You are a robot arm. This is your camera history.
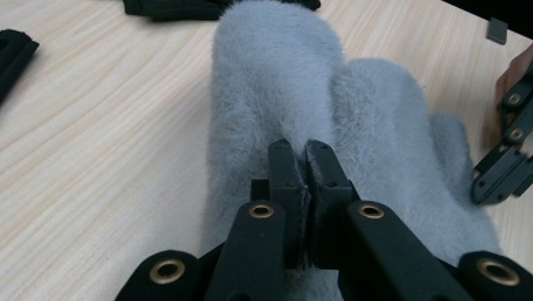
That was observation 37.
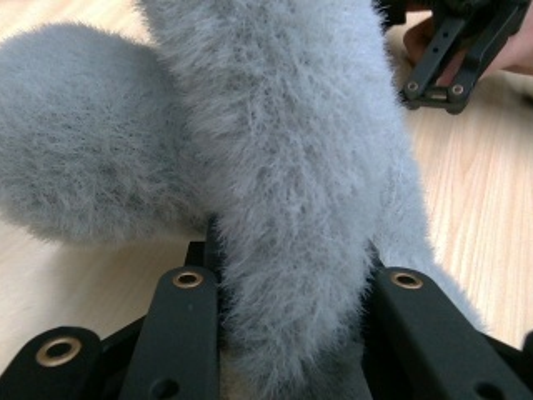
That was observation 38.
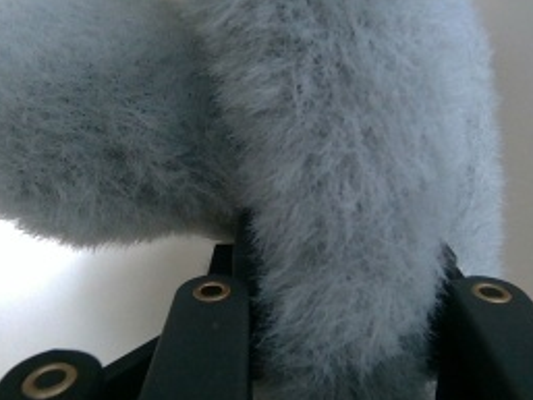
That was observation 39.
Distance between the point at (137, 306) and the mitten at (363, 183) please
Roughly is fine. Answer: 15cm.
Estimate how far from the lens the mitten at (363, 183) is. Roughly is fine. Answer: 7cm.
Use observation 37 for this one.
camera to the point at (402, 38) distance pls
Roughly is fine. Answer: 31cm.
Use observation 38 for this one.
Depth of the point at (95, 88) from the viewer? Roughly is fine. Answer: 8cm.
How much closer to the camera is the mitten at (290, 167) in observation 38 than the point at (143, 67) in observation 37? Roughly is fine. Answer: 17cm.
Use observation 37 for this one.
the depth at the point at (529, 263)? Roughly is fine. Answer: 20cm.
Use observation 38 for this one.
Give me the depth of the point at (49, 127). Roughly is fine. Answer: 8cm.
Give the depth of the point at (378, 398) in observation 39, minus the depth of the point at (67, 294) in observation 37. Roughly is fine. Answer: -9cm.
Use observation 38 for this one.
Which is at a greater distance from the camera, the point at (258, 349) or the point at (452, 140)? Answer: The point at (452, 140).
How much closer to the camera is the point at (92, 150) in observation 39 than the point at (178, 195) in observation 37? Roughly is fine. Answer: 11cm.
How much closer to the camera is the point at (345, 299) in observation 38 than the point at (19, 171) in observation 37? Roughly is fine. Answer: 11cm.
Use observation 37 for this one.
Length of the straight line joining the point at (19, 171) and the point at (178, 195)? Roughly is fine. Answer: 10cm.
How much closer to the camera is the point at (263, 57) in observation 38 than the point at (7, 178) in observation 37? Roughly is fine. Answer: 12cm.
